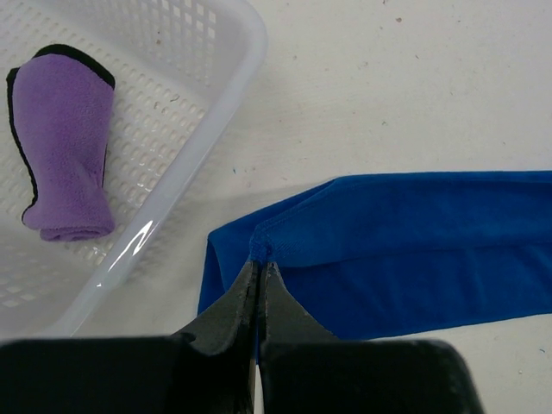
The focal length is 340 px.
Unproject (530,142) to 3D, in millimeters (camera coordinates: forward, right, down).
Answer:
(355, 266, -72)

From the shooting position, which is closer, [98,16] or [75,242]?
[75,242]

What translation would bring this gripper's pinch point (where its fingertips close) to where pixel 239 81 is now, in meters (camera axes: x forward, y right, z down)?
(0.070, -0.019, -0.108)

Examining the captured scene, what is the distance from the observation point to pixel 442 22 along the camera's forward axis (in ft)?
1.21

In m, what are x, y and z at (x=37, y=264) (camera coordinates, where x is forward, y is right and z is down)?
(0.268, -0.197, 0.044)

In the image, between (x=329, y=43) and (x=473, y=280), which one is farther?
(x=329, y=43)

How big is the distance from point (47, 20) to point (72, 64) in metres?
0.11

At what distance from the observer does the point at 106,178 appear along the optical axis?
0.964 feet

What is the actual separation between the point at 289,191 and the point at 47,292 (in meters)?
0.20

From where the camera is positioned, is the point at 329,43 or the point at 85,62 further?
the point at 329,43

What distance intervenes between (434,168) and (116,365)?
13.90 inches

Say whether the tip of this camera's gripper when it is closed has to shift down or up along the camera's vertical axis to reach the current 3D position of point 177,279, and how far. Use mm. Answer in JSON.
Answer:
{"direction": "down", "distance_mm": 35}

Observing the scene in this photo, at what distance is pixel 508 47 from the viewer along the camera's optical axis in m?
0.37

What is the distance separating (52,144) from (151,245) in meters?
0.11

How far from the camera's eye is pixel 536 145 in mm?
355

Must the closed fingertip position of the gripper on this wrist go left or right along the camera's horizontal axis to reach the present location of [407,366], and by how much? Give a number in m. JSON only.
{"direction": "right", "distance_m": 0.020}

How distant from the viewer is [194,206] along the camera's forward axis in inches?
11.93

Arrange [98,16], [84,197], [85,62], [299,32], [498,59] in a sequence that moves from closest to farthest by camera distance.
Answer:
[84,197] < [85,62] < [98,16] < [299,32] < [498,59]

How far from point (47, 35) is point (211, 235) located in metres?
0.24

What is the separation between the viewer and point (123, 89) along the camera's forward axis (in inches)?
12.23

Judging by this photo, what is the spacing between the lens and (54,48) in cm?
25.2

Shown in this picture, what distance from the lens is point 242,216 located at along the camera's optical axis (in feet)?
1.00

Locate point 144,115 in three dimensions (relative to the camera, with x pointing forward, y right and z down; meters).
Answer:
(0.309, -0.127, -0.087)

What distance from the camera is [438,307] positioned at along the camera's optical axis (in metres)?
0.31

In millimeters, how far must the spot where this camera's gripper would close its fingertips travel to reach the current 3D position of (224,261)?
149

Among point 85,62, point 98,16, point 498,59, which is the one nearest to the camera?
point 85,62

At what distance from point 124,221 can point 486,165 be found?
0.36m
